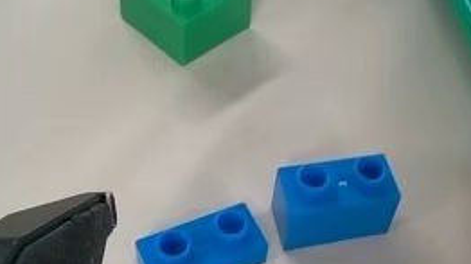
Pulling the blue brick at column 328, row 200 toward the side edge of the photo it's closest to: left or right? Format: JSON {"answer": "right"}
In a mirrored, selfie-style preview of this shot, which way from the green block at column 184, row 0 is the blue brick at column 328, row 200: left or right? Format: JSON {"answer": "left"}
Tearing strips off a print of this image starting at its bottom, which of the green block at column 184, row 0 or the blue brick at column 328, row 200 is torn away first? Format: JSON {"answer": "the blue brick"}
